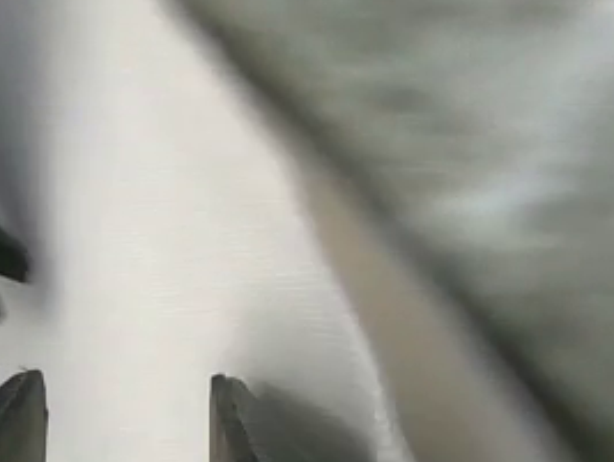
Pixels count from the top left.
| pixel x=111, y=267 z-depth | 21.2 cm. |
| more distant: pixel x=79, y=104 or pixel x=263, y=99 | Pixel x=79, y=104. |
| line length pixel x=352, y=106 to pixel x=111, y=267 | 10.5 cm. |
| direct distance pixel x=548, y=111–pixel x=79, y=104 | 13.4 cm. |
